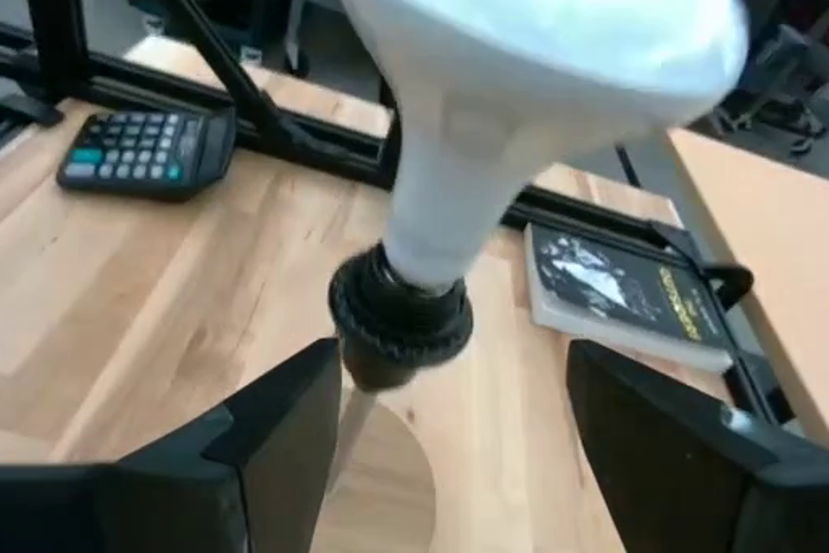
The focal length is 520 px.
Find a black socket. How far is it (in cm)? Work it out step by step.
Location: (402, 315)
Edge pixels: (368, 250), (426, 367)
Size in the image = sqrt((426 - 368)**2 + (367 - 250)**2) = 131 px
Real size ~ 4.4 cm
Distance from the camera = focal length * real size / size in the image = 520 * 4.4 / 131 = 17.5 cm
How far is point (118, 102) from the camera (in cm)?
53.0
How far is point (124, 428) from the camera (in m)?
0.325
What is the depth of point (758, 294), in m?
0.622
